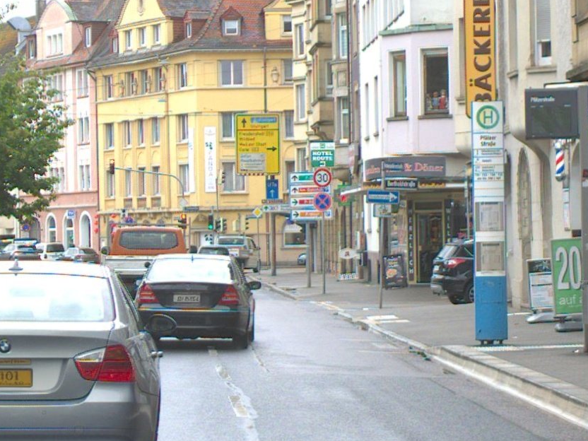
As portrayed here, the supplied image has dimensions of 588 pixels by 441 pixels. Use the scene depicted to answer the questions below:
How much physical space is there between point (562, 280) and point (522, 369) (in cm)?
1572

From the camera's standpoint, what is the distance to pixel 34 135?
4624 cm

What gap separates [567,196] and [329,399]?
23.6 meters

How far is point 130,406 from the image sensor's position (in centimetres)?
1336

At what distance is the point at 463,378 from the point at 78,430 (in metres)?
15.6

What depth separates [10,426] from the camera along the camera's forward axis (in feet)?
43.6

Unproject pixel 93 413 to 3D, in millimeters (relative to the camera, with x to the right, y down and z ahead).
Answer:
(-1106, 1061, 13341)

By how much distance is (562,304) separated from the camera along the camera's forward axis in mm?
43486

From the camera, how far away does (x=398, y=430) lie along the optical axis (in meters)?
20.0

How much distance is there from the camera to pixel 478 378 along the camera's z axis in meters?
28.5

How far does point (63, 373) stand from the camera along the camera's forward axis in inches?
523

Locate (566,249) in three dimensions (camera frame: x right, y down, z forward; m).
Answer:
(5.20, 0.56, 46.75)

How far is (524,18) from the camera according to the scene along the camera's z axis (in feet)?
169

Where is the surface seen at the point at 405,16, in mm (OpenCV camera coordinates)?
(3629, -6626, 79722)

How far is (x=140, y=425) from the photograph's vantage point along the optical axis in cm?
1341
